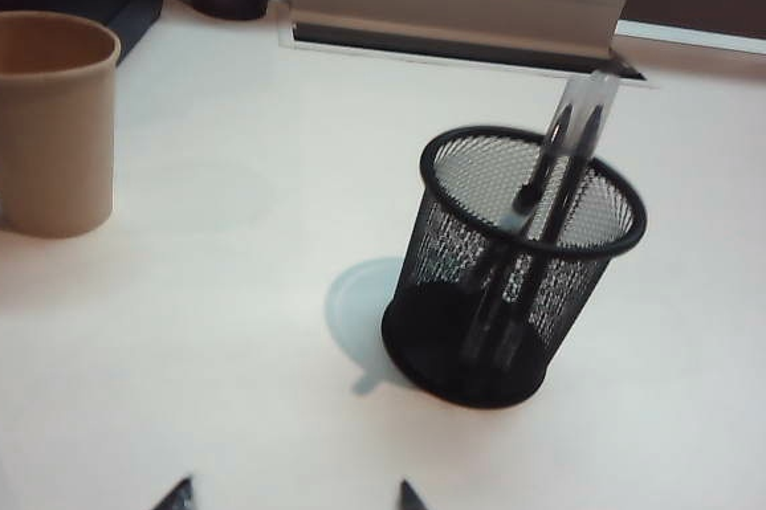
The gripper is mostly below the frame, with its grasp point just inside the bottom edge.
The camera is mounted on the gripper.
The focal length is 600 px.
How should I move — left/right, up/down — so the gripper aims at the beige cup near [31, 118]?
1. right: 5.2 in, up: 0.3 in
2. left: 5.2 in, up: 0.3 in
2
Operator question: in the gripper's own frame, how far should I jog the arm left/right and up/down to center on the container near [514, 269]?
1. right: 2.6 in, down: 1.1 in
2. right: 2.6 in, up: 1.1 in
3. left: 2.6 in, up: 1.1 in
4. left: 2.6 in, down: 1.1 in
1
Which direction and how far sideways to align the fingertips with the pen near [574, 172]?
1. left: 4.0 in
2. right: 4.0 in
2
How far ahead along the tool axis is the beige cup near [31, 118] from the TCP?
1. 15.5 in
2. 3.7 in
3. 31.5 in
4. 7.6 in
4
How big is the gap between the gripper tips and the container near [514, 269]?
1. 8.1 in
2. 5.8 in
2
